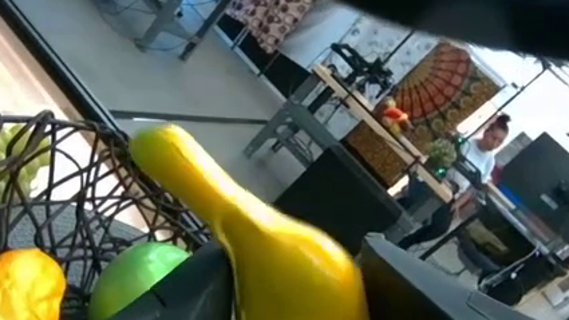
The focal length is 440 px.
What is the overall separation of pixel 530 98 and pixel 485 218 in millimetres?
1206

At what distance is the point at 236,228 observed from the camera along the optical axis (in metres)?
0.089

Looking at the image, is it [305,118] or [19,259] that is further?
[305,118]

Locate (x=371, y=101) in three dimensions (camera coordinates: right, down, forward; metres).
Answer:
(0.586, -0.396, 3.011)

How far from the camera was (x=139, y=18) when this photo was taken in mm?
3418

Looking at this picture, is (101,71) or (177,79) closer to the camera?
(101,71)

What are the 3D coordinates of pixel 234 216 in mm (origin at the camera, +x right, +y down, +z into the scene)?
(-10, 12, 90)

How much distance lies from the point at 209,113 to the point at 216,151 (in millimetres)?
498

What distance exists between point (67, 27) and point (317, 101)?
1.759 m

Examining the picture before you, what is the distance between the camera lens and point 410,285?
7.8cm

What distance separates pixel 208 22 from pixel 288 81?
120.2 centimetres

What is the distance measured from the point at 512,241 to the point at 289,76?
263.5 cm

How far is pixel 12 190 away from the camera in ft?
0.841

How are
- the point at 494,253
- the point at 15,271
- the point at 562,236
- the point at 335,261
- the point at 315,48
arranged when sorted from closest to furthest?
the point at 335,261, the point at 15,271, the point at 562,236, the point at 494,253, the point at 315,48

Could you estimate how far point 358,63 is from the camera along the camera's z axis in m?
3.134

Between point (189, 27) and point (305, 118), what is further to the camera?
point (189, 27)

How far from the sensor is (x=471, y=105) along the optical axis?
3.386 metres

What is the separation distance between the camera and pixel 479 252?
11.267 ft

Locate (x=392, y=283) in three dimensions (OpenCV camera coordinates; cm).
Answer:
(2.1, 2.4, 8.4)

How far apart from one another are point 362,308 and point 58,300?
213 mm

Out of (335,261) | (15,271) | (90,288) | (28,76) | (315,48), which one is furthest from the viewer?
(315,48)

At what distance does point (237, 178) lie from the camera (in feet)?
8.765

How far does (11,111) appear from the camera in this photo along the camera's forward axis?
40.6 cm
